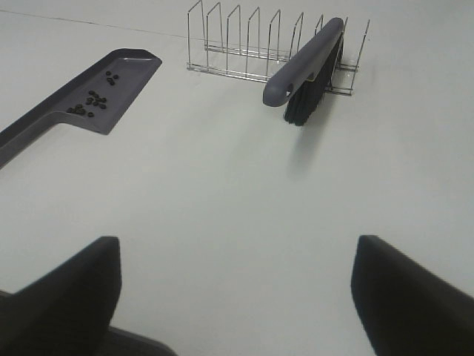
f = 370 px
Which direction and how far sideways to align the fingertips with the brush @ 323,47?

Estimate: 12.3 cm to the right.

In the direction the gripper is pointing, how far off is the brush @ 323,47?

Looks like 41.3 cm.

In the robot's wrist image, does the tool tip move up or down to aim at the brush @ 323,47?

Up in the wrist-cam view.

